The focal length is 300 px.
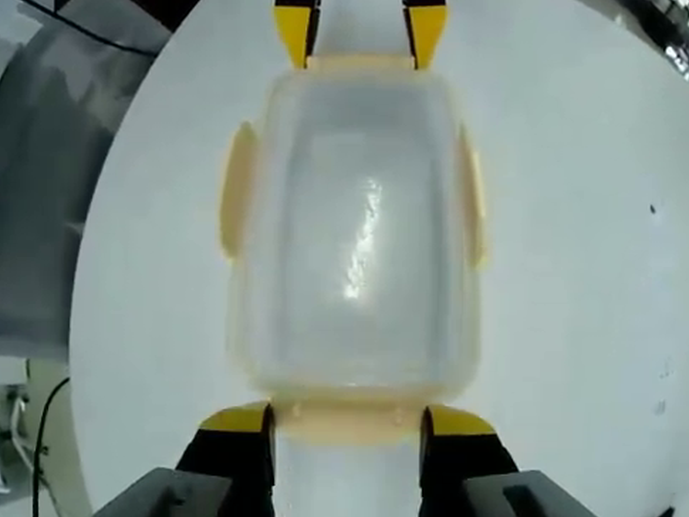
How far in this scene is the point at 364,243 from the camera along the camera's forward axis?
0.196 metres

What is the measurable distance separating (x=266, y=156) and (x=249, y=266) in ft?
0.278

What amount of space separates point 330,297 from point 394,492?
0.144 metres

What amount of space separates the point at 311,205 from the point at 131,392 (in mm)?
210

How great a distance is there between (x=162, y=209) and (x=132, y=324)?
0.317 feet

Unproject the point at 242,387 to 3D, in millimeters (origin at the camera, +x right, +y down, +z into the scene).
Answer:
(-69, 85, 180)

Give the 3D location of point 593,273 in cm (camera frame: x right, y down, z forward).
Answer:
(19.9, 0.9, 18.0)

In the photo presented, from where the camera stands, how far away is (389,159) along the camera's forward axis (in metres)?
0.208

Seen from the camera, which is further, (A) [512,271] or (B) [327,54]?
(B) [327,54]

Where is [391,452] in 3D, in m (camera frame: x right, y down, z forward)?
(0.031, 0.126, 0.166)

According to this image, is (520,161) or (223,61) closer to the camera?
(520,161)

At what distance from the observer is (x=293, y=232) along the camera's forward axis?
0.657ft

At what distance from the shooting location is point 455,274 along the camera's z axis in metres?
0.187

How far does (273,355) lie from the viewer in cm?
18.3

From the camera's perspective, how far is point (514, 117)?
0.698ft

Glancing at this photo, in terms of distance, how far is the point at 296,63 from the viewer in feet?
0.486

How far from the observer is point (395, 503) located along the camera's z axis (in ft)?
0.512

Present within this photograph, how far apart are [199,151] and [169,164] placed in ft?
0.102

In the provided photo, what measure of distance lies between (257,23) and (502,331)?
1.283 feet

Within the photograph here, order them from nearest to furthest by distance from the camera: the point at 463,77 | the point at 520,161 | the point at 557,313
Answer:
1. the point at 557,313
2. the point at 520,161
3. the point at 463,77

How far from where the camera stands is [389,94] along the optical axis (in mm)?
221

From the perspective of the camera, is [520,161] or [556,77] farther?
[556,77]

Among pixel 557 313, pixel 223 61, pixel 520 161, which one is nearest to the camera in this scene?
pixel 557 313
